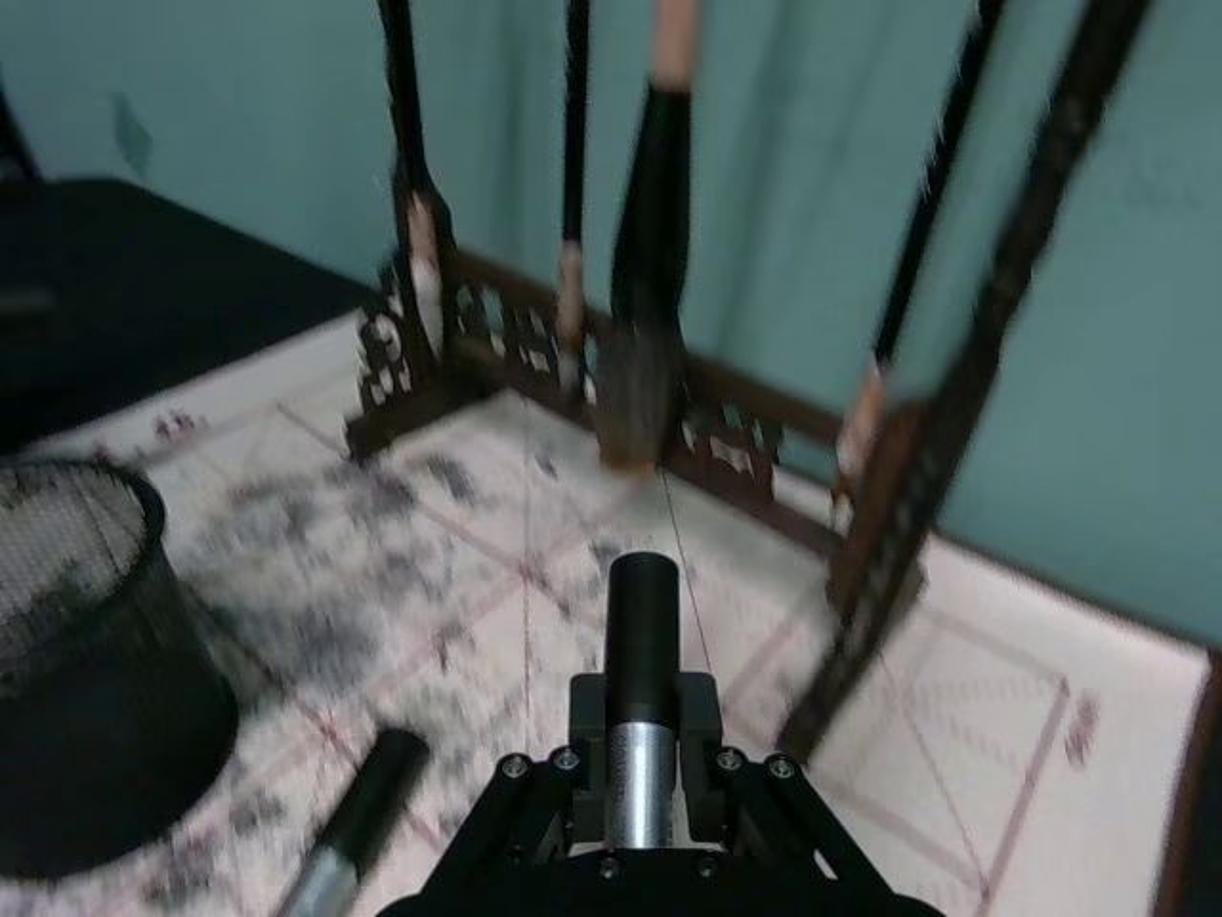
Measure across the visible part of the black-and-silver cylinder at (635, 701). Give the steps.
True size ≈ 1.5 cm
Edge pixels: (606, 701), (676, 701)
Size in pixels = 676 - 606 = 70 px
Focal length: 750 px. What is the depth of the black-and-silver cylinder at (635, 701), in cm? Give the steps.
Distance = focal length * true size / size in pixels = 750 * 1.5 / 70 = 16.1 cm
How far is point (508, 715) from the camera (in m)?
0.243
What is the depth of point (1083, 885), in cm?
20.6
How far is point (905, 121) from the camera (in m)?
0.298
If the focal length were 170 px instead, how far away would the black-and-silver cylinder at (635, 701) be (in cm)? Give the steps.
Distance = focal length * true size / size in pixels = 170 * 1.5 / 70 = 3.6 cm
